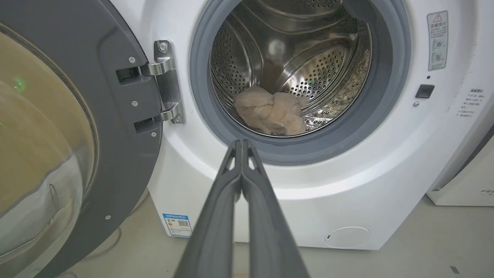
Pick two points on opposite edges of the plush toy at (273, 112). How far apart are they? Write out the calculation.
Physical size ≈ 20.3 cm
Edges: (233, 103), (302, 119)
Apparent size = √((302 - 233)² + (119 - 103)²) = 71 px
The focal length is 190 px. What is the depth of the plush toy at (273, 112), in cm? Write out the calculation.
Distance from the camera = focal length × physical size / apparent size = 190 × 20.3 / 71 = 54.3 cm
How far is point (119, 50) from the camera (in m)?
0.225
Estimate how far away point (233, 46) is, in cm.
60.1
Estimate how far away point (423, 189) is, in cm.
37.5
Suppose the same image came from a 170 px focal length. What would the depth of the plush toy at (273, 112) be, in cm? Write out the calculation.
Distance from the camera = focal length × physical size / apparent size = 170 × 20.3 / 71 = 48.6 cm
